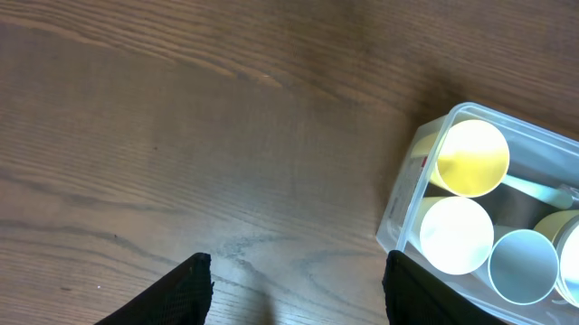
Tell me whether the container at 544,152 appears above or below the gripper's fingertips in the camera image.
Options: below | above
above
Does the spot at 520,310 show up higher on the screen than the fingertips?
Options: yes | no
no
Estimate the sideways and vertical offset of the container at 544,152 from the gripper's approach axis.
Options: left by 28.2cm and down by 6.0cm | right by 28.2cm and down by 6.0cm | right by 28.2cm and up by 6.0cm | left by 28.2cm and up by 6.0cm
right by 28.2cm and down by 6.0cm
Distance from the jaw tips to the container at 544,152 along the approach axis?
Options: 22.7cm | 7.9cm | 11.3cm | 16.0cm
22.7cm
